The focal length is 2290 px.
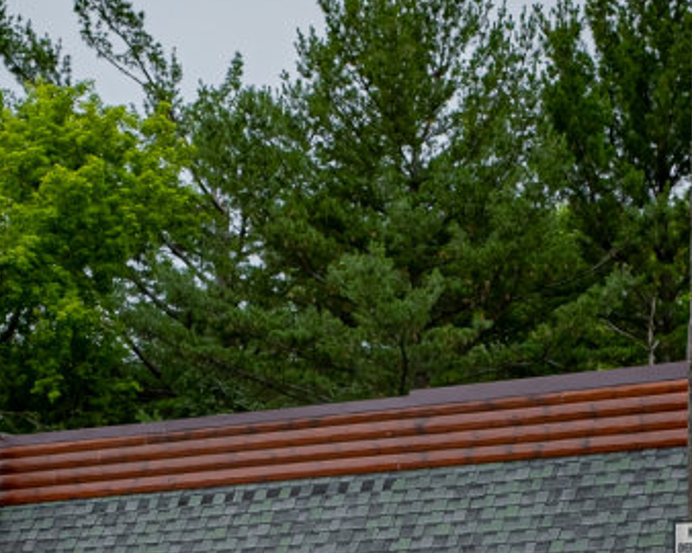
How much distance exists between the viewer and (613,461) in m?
22.0

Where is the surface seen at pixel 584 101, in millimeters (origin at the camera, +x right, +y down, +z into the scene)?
(4510, -3310, 44219)

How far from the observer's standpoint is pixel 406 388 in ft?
134

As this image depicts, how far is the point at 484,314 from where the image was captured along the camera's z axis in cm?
4293

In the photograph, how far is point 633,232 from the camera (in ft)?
141

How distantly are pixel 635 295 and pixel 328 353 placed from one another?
6439mm

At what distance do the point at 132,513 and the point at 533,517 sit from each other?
490 cm

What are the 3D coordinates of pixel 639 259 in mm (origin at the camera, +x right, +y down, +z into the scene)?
(5495, -314, 43600)

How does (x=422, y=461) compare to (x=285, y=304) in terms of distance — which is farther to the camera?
(x=285, y=304)

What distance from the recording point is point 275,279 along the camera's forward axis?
147ft

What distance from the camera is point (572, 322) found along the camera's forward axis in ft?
134

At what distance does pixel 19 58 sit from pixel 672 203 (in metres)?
16.1

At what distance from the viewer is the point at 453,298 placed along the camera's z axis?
4206 centimetres

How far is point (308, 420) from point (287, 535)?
129cm

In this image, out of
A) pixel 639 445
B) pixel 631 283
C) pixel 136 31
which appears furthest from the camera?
pixel 136 31

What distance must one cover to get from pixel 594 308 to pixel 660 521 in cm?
1979

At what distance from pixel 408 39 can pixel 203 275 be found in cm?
667

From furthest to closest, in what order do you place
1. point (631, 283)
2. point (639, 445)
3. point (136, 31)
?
point (136, 31) > point (631, 283) > point (639, 445)

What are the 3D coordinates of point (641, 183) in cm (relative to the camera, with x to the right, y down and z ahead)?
(557, -175, 4402)

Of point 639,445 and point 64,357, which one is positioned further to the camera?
point 64,357

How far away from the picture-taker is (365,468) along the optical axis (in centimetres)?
2344

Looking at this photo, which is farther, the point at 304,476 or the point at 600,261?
the point at 600,261

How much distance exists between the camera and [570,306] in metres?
40.9
